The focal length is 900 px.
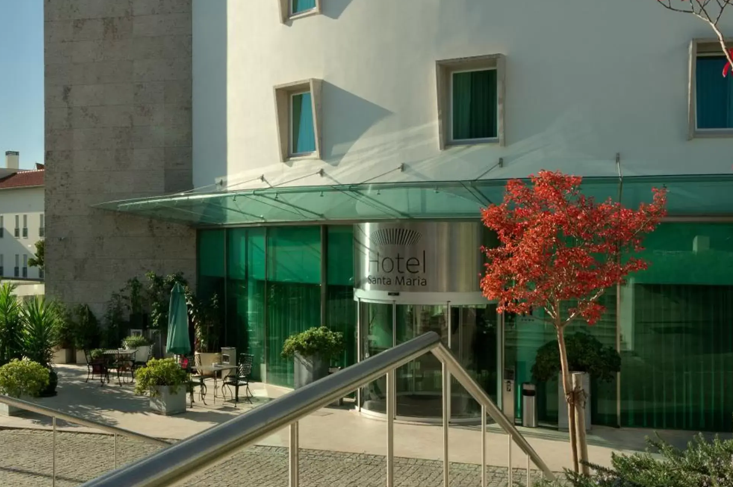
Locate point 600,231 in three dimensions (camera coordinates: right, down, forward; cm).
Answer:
(330, -18, 1309)

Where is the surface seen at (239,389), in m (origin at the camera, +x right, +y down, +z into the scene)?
(-3.03, 3.48, 21.40)

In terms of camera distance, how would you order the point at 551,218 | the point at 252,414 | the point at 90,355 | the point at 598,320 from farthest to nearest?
1. the point at 90,355
2. the point at 598,320
3. the point at 551,218
4. the point at 252,414

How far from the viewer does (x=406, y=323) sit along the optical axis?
17.9 m

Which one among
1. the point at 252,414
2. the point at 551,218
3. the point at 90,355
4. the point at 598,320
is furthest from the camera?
the point at 90,355

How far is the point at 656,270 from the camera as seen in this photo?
17.1 metres

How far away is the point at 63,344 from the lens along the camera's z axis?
84.8 feet

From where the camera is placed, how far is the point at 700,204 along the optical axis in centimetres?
1622

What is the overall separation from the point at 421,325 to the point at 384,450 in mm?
3350

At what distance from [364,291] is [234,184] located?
234 inches

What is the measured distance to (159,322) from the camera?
2424cm

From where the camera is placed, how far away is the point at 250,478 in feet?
41.6

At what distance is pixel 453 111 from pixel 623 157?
11.7 ft

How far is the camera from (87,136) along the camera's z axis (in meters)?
25.9

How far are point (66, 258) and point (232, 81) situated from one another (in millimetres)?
7947

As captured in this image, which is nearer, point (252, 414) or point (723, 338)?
point (252, 414)

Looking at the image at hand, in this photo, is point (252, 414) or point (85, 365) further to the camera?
point (85, 365)

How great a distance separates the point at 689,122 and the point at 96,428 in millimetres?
11993

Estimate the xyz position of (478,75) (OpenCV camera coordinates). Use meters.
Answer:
(2.26, -3.42, 18.49)

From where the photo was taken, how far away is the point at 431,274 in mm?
17438

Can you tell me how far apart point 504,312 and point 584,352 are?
1.59 metres

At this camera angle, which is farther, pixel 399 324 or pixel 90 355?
pixel 90 355

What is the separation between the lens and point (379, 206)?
59.7 ft
